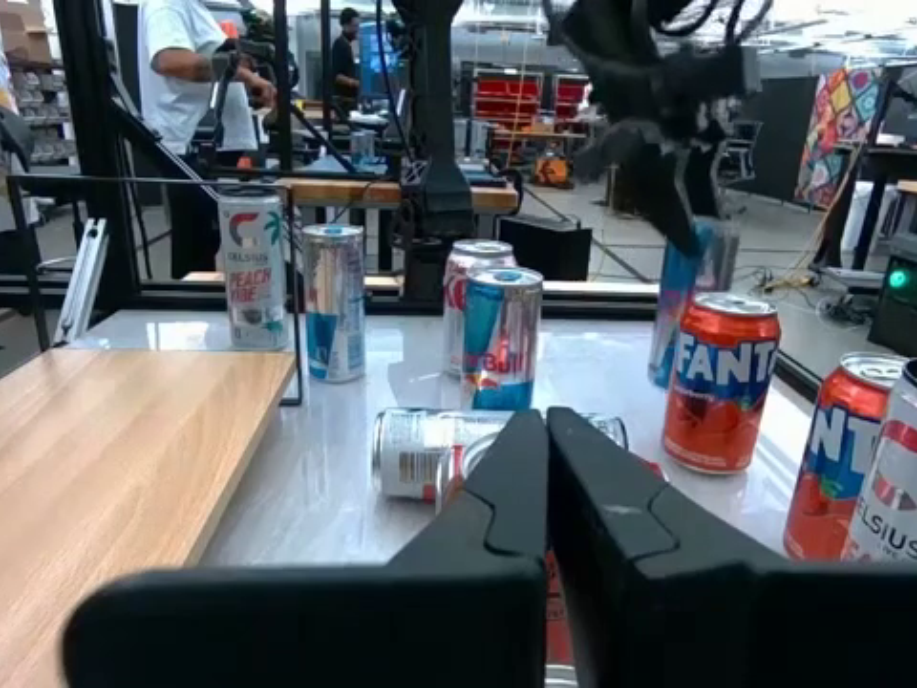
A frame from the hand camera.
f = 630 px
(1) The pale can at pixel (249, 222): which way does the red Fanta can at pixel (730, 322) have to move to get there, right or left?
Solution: Left.
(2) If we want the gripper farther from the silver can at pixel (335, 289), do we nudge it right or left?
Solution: Right.
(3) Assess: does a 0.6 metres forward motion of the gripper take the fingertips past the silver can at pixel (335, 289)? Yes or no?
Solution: Yes.
